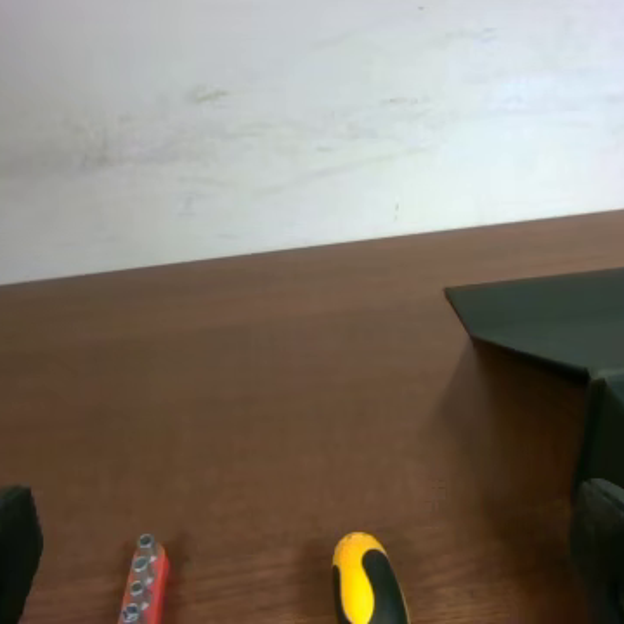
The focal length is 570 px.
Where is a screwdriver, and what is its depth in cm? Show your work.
Pixel: (363, 553)
Opposite edges: (333, 578), (396, 578)
Size in pixels = 396 - 333 = 63 px
Real size ≈ 2.7 cm
Depth = focal length · real size / size in pixels = 570 · 2.7 / 63 = 24.4 cm
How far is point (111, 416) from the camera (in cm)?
40.6
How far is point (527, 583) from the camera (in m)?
0.264
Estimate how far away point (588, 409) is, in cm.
27.3
